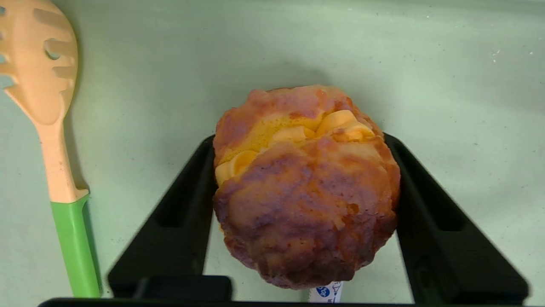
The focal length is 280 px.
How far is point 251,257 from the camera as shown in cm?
8.8

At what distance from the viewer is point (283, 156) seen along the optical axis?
0.083 meters

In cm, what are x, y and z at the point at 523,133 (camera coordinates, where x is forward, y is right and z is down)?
(12.7, 11.4, -1.1)

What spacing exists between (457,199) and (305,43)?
4.14 inches

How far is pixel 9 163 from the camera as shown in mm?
160

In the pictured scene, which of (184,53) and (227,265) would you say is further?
(227,265)

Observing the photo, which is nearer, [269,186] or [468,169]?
[269,186]

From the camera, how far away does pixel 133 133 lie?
5.80 inches

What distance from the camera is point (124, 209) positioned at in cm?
15.8

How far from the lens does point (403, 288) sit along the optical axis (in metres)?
0.149

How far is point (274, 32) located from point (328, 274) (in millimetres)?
104

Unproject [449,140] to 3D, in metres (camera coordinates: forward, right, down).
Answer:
(0.131, 0.083, -0.008)

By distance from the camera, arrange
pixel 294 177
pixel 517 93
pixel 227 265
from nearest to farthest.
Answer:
1. pixel 294 177
2. pixel 517 93
3. pixel 227 265

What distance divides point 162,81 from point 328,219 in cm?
10.8

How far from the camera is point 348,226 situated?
83mm

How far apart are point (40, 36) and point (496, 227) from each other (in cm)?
23.8

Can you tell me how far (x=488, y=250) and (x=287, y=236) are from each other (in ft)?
0.179

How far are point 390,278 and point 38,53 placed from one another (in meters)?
0.209

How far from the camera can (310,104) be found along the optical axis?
94mm

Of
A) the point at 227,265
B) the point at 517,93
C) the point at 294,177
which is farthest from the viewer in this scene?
the point at 227,265

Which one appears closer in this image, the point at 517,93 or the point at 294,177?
the point at 294,177

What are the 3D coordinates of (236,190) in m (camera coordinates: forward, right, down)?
(0.086, -0.012, 0.010)

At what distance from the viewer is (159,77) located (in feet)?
0.455
